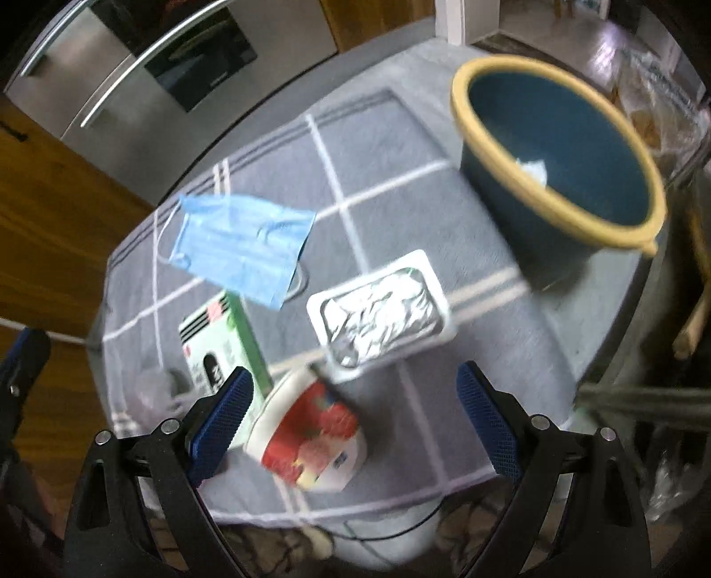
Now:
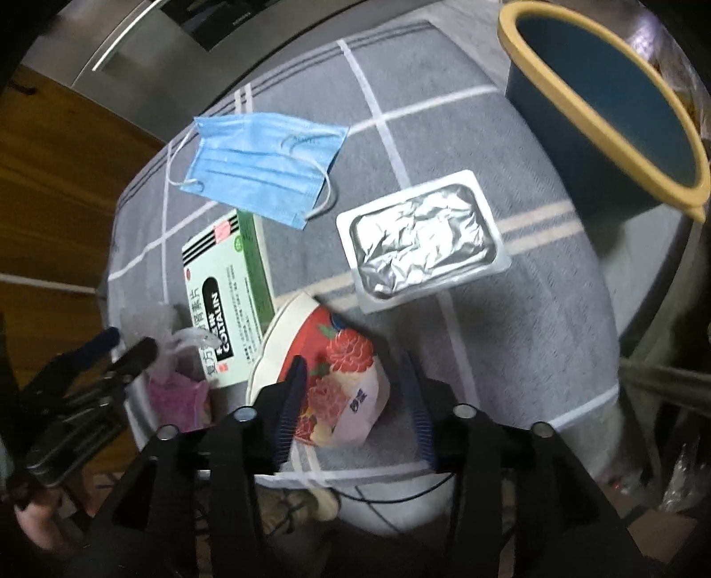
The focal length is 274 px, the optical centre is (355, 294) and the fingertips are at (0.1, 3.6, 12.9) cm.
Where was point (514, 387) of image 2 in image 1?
[467, 433]
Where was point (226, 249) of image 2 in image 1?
[220, 328]
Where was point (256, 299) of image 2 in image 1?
[253, 371]
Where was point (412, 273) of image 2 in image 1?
[372, 348]
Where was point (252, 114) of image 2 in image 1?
[230, 196]
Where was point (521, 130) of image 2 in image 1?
[468, 205]
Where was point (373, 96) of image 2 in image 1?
[336, 180]
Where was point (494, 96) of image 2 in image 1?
[445, 172]
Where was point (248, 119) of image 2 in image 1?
[226, 201]
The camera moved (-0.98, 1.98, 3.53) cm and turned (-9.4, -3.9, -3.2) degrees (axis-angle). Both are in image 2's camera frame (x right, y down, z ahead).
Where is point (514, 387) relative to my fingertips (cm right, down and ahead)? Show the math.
Same point in image 1: (467, 433)
Lens distortion: too large to triangulate
Depth by eye ≈ 13.9 cm
Right of the camera ≈ 9.6 cm
Down from the camera ≈ 5.6 cm
Offset = (right, down, depth) - fingertips = (9.6, 5.6, 13.9) - (0.1, 3.6, 12.9) = (9.5, 2.0, 1.0) cm
Between the fingers? no
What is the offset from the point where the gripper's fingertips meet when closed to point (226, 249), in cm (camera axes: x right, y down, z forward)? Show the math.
Same point in image 1: (220, 328)
Lens distortion: too large to triangulate
Depth by eye ≈ 18.9 cm
Right of the camera ≈ -9.7 cm
Down from the camera ≈ -3.4 cm
Offset = (right, down, depth) - fingertips = (-9.7, -3.4, 18.9) - (0.1, 3.6, 12.9) = (-9.8, -7.0, 6.0) cm
Between the fingers? no
